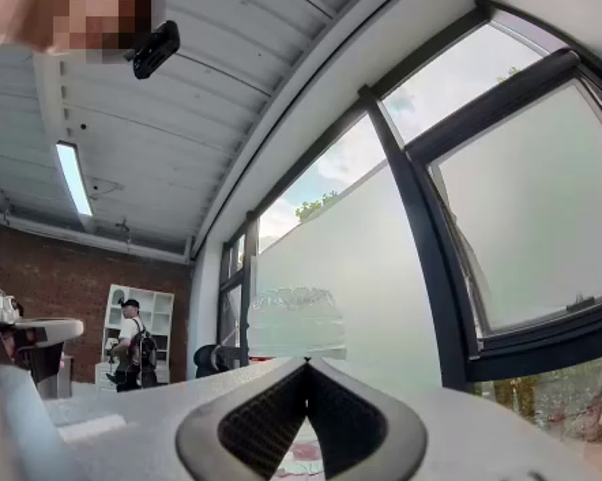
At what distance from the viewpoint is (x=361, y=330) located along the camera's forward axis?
2.848 feet

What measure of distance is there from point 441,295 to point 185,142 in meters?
2.229

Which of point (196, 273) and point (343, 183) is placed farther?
point (196, 273)

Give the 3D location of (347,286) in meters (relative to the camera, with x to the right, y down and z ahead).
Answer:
(0.239, 0.235, 1.004)

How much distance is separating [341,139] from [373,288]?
1026 mm

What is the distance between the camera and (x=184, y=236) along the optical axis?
3302 millimetres

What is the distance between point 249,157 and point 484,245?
1780 mm

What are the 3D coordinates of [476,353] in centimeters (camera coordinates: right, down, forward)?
(50.1, 31.7, 41.9)

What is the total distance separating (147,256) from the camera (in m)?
3.059

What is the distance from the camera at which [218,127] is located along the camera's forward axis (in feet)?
5.417

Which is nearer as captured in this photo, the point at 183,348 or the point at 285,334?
the point at 285,334

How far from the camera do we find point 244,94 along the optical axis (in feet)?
4.642

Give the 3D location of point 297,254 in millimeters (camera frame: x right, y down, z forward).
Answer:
(-25, 96, 1450)

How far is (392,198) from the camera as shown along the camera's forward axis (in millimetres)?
895

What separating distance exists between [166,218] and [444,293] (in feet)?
11.102

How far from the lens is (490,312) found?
505 mm

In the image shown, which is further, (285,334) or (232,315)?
(232,315)

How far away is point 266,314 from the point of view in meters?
0.413

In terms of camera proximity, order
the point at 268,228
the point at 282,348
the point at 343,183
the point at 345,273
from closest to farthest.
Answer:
the point at 282,348
the point at 345,273
the point at 343,183
the point at 268,228

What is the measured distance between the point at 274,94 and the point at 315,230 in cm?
107.3

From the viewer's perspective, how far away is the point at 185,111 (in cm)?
145.8

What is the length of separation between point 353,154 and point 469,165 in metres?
0.686

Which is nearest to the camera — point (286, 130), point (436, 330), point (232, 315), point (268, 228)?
point (436, 330)
